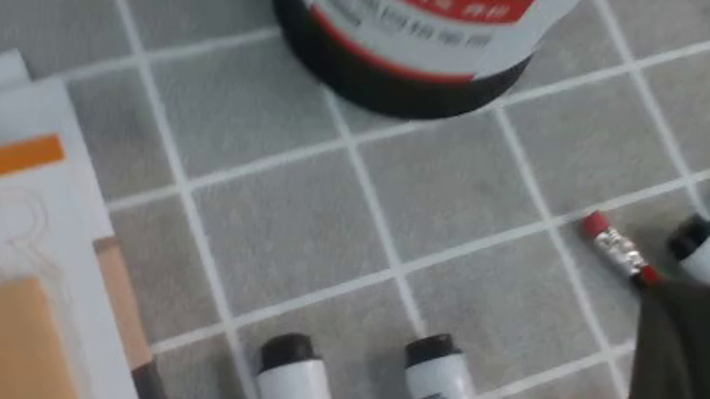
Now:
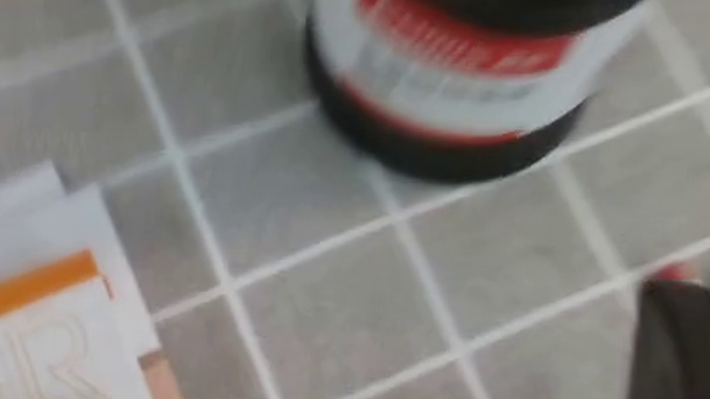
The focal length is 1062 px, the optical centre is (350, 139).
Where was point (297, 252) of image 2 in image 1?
[252, 164]
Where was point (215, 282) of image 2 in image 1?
[170, 181]
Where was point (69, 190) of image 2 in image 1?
[33, 78]
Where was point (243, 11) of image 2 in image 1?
out of view
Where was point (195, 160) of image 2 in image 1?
[160, 67]
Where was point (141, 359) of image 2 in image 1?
[95, 243]
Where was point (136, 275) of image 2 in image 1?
[92, 168]
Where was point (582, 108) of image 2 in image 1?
[528, 63]
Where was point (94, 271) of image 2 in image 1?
[59, 155]
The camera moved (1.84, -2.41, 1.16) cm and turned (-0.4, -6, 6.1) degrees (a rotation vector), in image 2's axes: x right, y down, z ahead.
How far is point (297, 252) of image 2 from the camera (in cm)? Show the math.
In image 1: (252, 164)
Lens distortion: small
With the camera's turn undone = (252, 164) rotated by (0.4, 6, -6.1) degrees = (366, 161)
Parallax in y = 161 - 252 = -91 px
Pixels from centre = 161 - 139 = 22 px
Depth = (focal length × move down - pixels from centre × move ahead) / parallax = (1062 × (-2.41) - 22 × 1.16) / (-91) = (-2559.42 - 25.52) / (-91) = -2584.94 / (-91) = 28.4 cm
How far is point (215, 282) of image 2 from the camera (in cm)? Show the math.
In image 1: (170, 181)
Lens distortion: small
With the camera's turn undone = (170, 181) rotated by (0.4, 6, -6.1) degrees = (288, 186)
Parallax in y = 186 - 282 = -96 px
Pixels from centre = 186 - 139 = 47 px
Depth = (focal length × move down - pixels from centre × move ahead) / parallax = (1062 × (-2.41) - 47 × 1.16) / (-96) = (-2559.42 - 54.52) / (-96) = -2613.94 / (-96) = 27.2 cm
